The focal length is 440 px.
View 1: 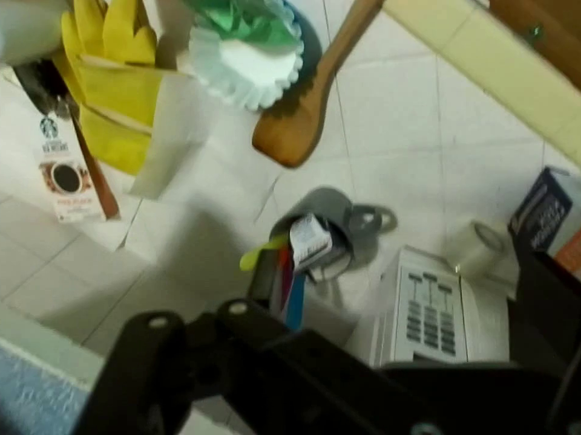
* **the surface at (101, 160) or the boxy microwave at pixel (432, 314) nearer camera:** boxy microwave at pixel (432, 314)
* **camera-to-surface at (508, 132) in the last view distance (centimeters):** 47.0
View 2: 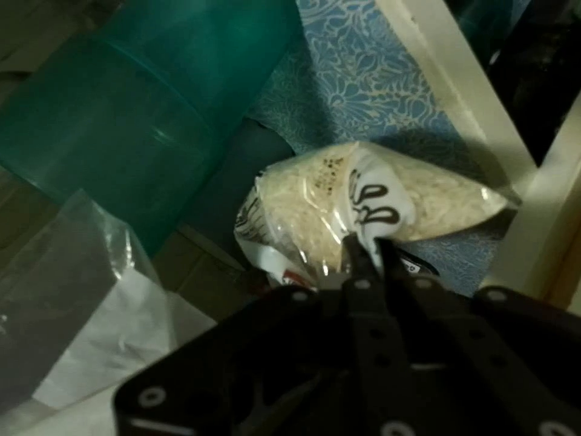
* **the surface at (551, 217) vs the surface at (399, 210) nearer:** surface at (399, 210)
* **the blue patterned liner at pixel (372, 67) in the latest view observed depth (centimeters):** 22.2
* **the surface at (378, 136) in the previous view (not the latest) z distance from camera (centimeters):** 51.3
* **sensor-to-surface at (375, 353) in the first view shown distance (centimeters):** 46.7
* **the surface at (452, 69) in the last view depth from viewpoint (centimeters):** 20.0
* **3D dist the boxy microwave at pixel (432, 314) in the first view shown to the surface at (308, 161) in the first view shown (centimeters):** 23.3
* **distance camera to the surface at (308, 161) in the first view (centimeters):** 55.3
